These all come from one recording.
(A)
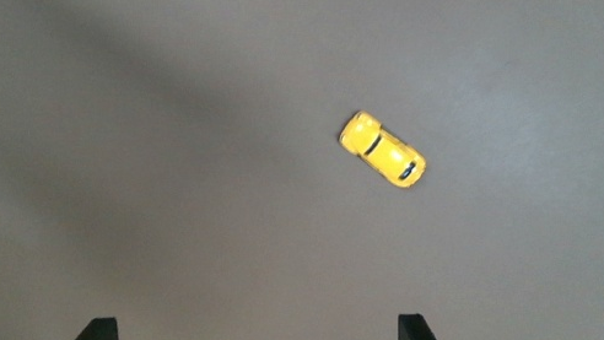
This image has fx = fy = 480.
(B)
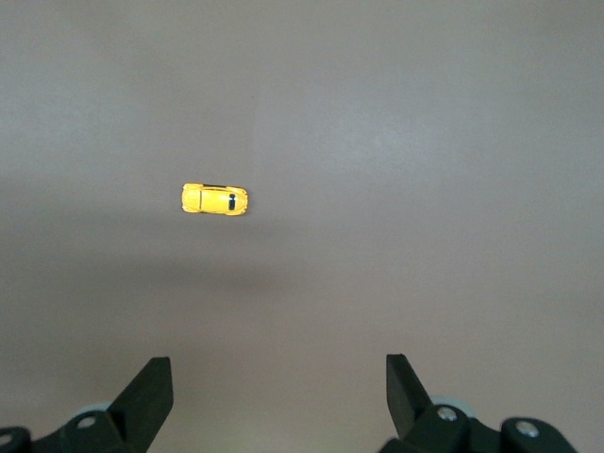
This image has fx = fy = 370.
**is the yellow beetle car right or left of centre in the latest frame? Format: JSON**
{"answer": "left"}

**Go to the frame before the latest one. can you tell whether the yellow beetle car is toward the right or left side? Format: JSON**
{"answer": "right"}

